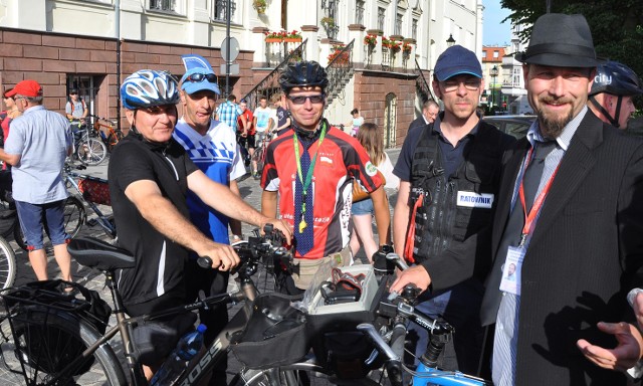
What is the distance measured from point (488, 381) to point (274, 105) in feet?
57.8

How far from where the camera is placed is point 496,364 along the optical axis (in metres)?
2.48

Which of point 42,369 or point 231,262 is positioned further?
point 42,369

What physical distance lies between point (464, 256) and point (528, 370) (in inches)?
28.1

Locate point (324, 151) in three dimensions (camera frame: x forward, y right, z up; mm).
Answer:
(4176, 14, 236)

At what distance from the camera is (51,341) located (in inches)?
138

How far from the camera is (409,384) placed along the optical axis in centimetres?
249

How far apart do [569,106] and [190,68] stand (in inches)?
109

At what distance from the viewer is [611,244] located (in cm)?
212

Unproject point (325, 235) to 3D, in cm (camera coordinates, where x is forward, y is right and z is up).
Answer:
(414, 2, -24)

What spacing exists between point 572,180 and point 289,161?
2.20 meters

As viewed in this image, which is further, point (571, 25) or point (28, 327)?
point (28, 327)

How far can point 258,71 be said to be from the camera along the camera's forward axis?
83.1 feet

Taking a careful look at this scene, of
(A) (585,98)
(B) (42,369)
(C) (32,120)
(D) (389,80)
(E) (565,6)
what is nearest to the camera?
(A) (585,98)

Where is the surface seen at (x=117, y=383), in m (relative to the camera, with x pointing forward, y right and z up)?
(3.40, -0.94, -0.88)

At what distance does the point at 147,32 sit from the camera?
20953 mm

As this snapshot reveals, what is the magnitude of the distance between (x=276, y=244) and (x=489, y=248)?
92 centimetres

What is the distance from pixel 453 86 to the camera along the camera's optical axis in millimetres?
3588

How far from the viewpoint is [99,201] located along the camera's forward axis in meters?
7.38

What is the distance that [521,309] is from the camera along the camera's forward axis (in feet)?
7.45

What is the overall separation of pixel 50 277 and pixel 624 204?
20.4ft

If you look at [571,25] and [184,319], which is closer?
[571,25]

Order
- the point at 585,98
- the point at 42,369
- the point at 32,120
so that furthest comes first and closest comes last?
the point at 32,120 > the point at 42,369 > the point at 585,98
